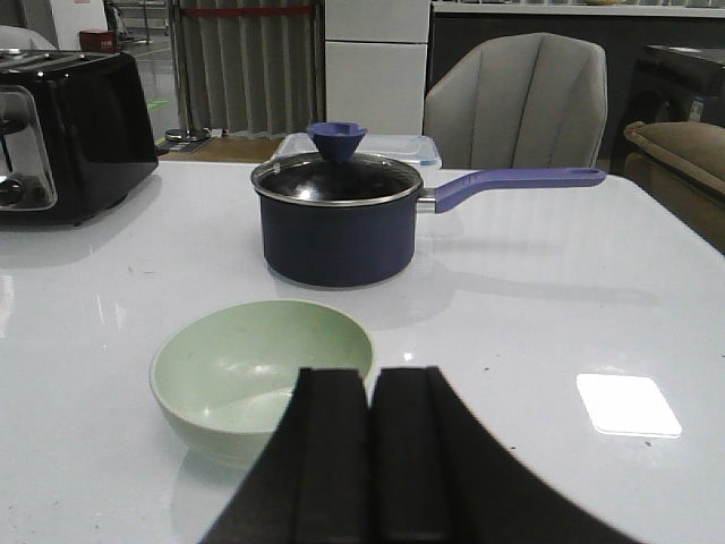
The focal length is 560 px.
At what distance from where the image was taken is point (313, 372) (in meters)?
0.11

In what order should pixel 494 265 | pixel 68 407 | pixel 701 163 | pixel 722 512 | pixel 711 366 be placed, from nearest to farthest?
pixel 722 512
pixel 68 407
pixel 711 366
pixel 494 265
pixel 701 163

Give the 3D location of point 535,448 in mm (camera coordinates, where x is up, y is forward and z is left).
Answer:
(-121, 358, -112)

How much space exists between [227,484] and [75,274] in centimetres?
32.9

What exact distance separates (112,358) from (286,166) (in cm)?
25.2

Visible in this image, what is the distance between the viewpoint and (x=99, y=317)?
48.8 cm

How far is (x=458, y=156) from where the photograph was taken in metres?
1.64

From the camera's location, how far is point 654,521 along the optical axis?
1.016ft

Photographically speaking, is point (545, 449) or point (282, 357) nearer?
point (545, 449)

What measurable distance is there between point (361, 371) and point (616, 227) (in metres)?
0.48

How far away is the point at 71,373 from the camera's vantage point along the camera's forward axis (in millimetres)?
419

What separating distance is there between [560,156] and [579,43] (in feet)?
1.01

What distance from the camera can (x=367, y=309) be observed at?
0.51m

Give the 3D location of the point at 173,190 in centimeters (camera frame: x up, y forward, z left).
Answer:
(9.6, 79.2, 26.1)

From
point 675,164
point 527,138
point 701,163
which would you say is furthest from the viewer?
point 527,138

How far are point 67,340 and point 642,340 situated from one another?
0.48m

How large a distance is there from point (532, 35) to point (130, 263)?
137.6cm

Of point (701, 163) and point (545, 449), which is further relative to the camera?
point (701, 163)

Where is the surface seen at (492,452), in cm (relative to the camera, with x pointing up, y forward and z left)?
(-2.9, 8.5, -2.0)

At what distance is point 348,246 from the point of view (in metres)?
0.52

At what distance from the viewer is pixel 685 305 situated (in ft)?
1.73

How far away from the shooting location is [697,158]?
54.08 inches

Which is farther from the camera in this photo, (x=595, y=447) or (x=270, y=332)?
(x=270, y=332)
